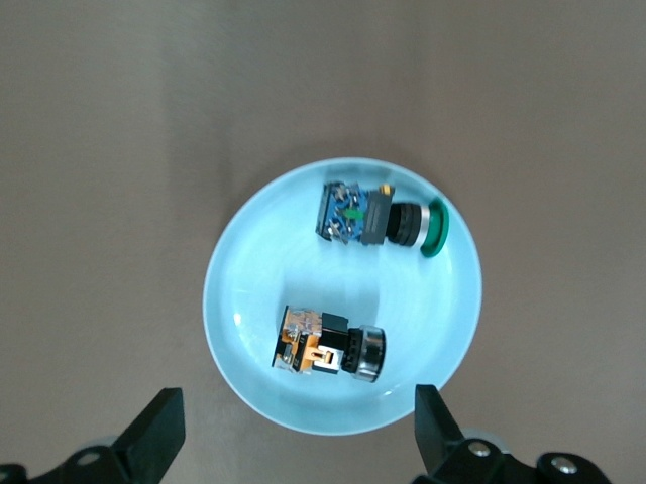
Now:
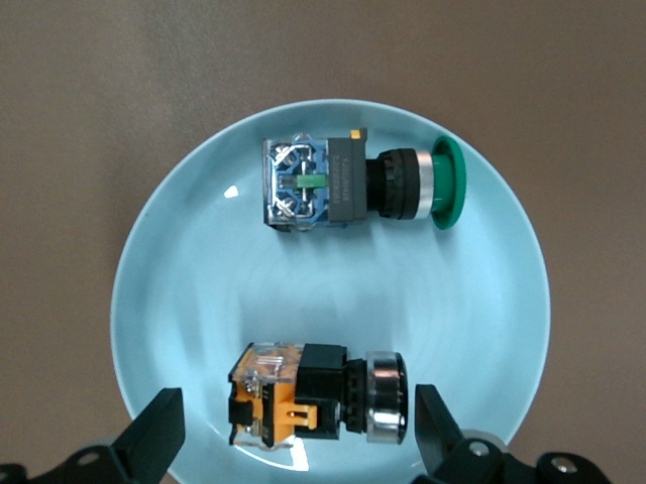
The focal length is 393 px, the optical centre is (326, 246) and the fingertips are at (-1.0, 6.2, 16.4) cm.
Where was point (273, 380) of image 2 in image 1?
[308, 332]
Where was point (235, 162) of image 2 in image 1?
[301, 184]
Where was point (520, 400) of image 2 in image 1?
[446, 370]
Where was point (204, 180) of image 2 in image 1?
[278, 193]
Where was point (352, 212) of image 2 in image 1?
[376, 238]
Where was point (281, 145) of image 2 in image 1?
[340, 187]
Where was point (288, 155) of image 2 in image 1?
[343, 195]
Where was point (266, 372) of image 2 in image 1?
[302, 326]
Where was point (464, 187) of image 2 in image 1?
[446, 235]
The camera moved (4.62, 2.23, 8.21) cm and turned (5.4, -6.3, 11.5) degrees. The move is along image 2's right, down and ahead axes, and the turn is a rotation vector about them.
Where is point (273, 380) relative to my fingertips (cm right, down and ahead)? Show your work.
Match in image 1: (308, 332)
Lens distortion: small
Without the rotation = (308, 332) rotated by (-5.4, 6.3, -11.5) degrees = (373, 369)
Shift in x = 373 - 273 = 100 px
Pixels from centre = 373 - 326 = 47 px
Depth = (focal length * move right - pixels from centre * move ahead) / shift = (393 * 4.62 - 47 * 8.21) / 100 = (1815.66 - 385.87) / 100 = 1429.79 / 100 = 14.3 cm
Right of the camera = (x - centre x) * depth / focal length = (273 - 326) * 14.3 / 393 = -1.9 cm
Down from the camera = (y - centre y) * depth / focal length = (380 - 246) * 14.3 / 393 = 4.9 cm
Offset = (right, down, depth) - fingertips = (-1.9, 4.9, 14.3) - (-1.0, 6.2, 16.4) = (-0.9, -1.3, -2.1) cm
Between the fingers? maybe
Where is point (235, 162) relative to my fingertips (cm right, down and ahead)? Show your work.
Match in image 1: (301, 184)
Lens distortion: small
Without the rotation = (301, 184) rotated by (-5.4, 6.3, -11.5) degrees = (336, 223)
Shift in x = 336 - 235 = 101 px
Pixels from centre = 336 - 326 = 10 px
Depth = (focal length * move right - pixels from centre * move ahead) / shift = (393 * 4.62 - 10 * 8.21) / 101 = (1815.66 - 82.1) / 101 = 1733.56 / 101 = 17.2 cm
Right of the camera = (x - centre x) * depth / focal length = (235 - 326) * 17.2 / 393 = -4.0 cm
Down from the camera = (y - centre y) * depth / focal length = (162 - 246) * 17.2 / 393 = -3.7 cm
Offset = (right, down, depth) - fingertips = (-4.0, -3.7, 17.2) - (-1.0, 6.2, 16.4) = (-3.0, -9.9, 0.8) cm
Between the fingers? no
